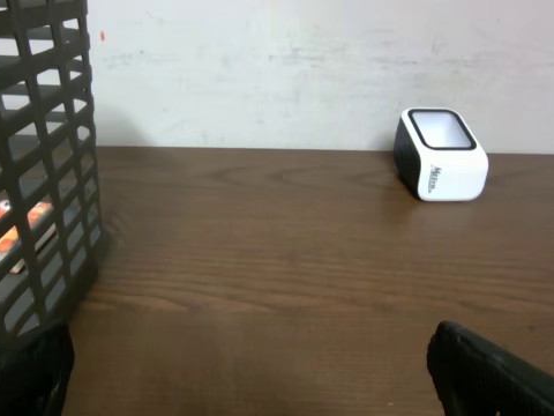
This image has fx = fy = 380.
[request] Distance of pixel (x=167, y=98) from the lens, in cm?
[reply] 56.8cm or so.
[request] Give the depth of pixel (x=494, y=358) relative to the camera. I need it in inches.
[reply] It's roughly 3.0in from the lens.
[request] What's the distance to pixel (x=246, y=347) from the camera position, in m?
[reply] 0.288m.
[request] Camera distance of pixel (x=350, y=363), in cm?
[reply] Depth: 28.4cm.
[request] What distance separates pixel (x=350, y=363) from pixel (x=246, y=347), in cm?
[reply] approx 7.9cm
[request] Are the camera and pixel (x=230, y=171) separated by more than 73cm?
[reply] Nope.
